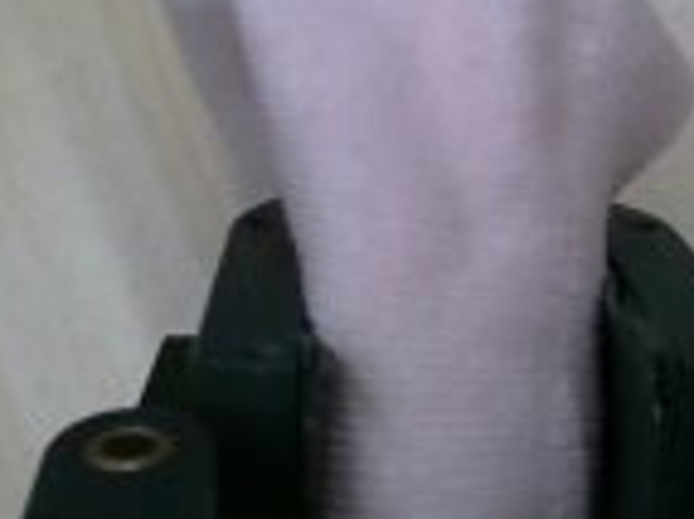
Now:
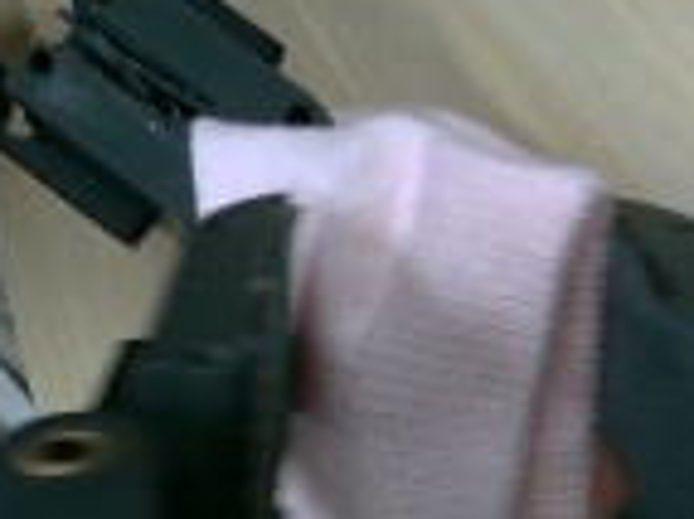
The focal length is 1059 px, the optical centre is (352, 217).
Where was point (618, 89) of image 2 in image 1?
out of view
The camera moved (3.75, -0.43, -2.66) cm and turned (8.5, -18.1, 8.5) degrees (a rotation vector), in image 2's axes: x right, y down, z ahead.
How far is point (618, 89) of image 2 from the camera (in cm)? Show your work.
Match in image 1: out of view, so can't triangulate
Depth ≈ 15.4 cm
